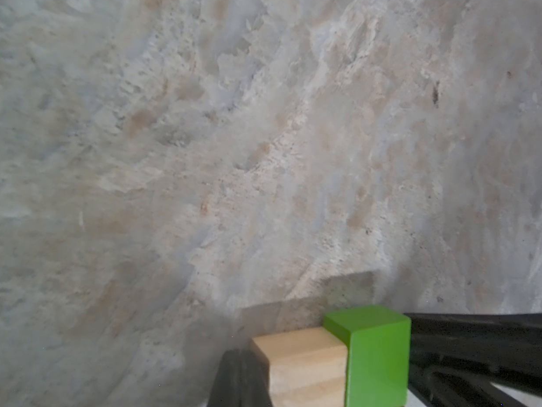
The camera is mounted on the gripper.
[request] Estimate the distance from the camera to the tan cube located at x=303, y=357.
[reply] 0.094 m or so.
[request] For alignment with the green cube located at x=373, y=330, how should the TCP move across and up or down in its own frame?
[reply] 0.050 m to the right and 0.001 m up.
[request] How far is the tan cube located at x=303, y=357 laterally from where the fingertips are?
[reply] My estimate is 0.023 m to the right.
